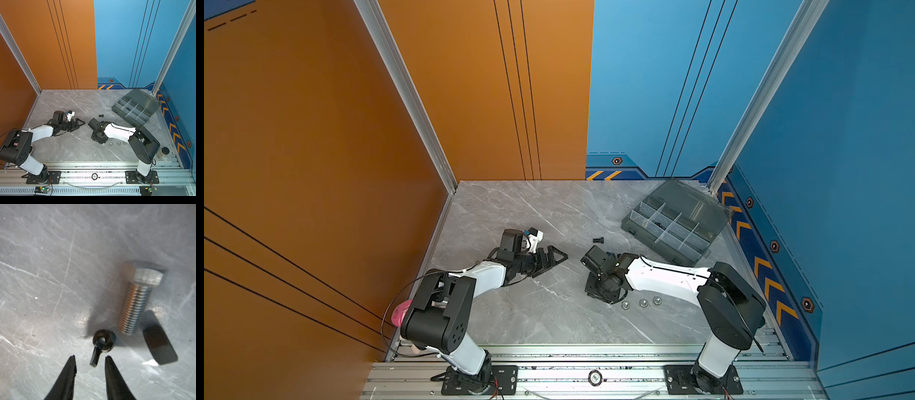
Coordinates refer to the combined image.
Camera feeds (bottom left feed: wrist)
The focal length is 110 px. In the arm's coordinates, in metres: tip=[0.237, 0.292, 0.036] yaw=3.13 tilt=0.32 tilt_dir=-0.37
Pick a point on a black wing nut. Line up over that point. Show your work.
Black wing nut: pixel (104, 341)
Where the gripper would land: (91, 354)
Gap right in the image ~ 0.010 m
Gap up in the image ~ 0.010 m
Image right, in the arm's axes = (cos(yaw), sin(yaw)) = (cos(3.13), sin(3.13)) = (-1.000, 0.012)
Image up, in the arm's axes = (-sin(yaw), cos(yaw)) = (-0.012, -1.000)
Move = gap right * image right + gap up * image up = 0.010 * (-1.000, 0.012) + 0.010 * (-0.012, -1.000) = (-0.010, -0.010) m
Goal = tip + move = (0.237, 0.292) + (-0.010, -0.010) = (0.227, 0.282) m
Distance to move = sqrt((-0.010)**2 + (-0.010)**2) = 0.014 m
Lined up already (within 0.02 m)? 0.014 < 0.02, so yes
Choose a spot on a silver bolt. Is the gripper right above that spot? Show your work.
Silver bolt: pixel (137, 300)
Where the gripper would land: (91, 354)
Gap right in the image ~ 0.031 m
Gap up in the image ~ 0.054 m
Image right, in the arm's axes = (cos(yaw), sin(yaw)) = (cos(3.13), sin(3.13)) = (-1.000, 0.012)
Image up, in the arm's axes = (-sin(yaw), cos(yaw)) = (-0.012, -1.000)
Move = gap right * image right + gap up * image up = 0.031 * (-1.000, 0.012) + 0.054 * (-0.012, -1.000) = (-0.032, -0.054) m
Goal = tip + move = (0.237, 0.292) + (-0.032, -0.054) = (0.205, 0.238) m
Distance to move = sqrt((-0.032)**2 + (-0.054)**2) = 0.063 m
Lined up (within 0.02 m)? 0.063 >= 0.02, so no
